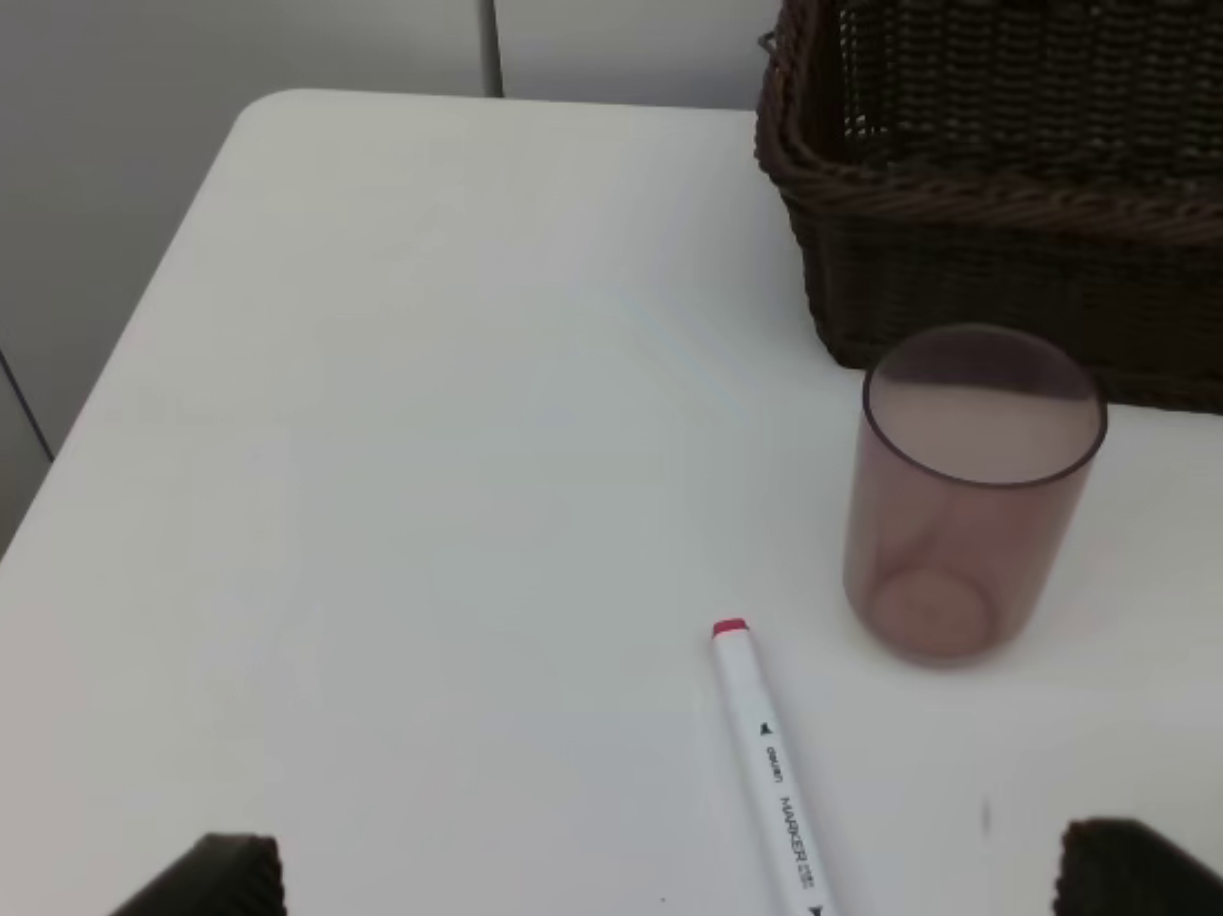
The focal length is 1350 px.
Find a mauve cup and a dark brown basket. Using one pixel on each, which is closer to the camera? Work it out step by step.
Mauve cup: pixel (983, 427), depth ≈ 37.1 cm
Dark brown basket: pixel (1137, 245), depth ≈ 41.4 cm
Compare the depths: 37.1 < 41.4
Closer to the camera: mauve cup
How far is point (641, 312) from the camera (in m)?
0.515
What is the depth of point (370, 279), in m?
0.532
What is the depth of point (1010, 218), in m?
0.407
